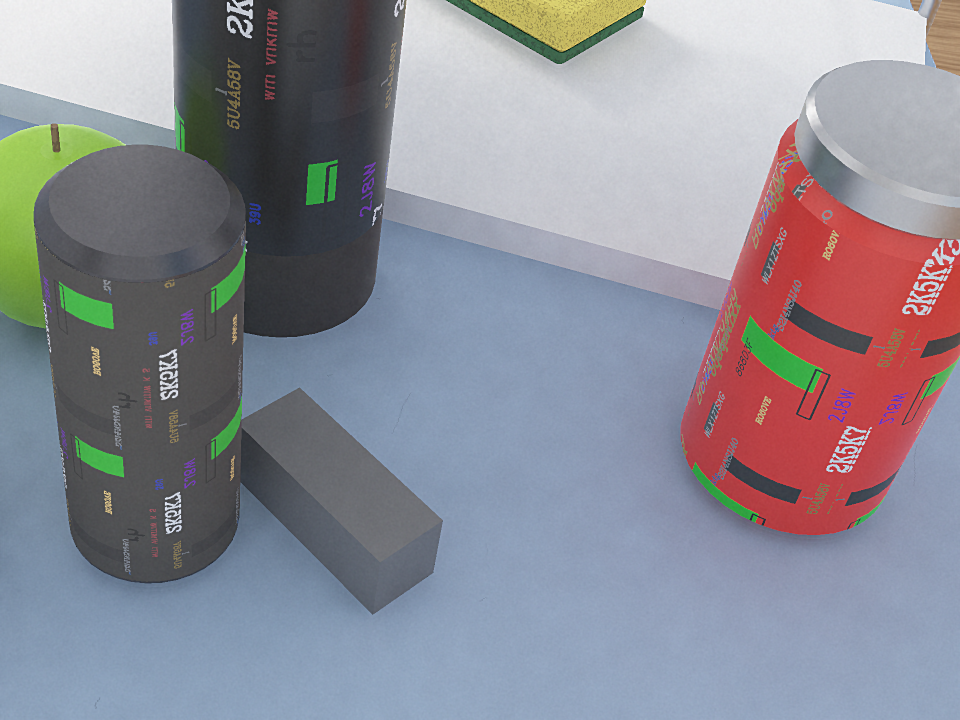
In this image, the depth of the block seen at (338,500) is roughly 0.431 m.
Between the surface at (78,234) and the jar seen at (837,305), the lens is nearest to the surface at (78,234).
The range from the camera to the can seen at (146,355) is 0.358 m.
Relative to the camera, the surface at (125,421) sits at a depth of 0.375 m.
From the lens, the surface at (185,411) is about 0.378 m away.
In this image, the surface at (389,678) is behind the surface at (95,238) by roughly 0.078 m.
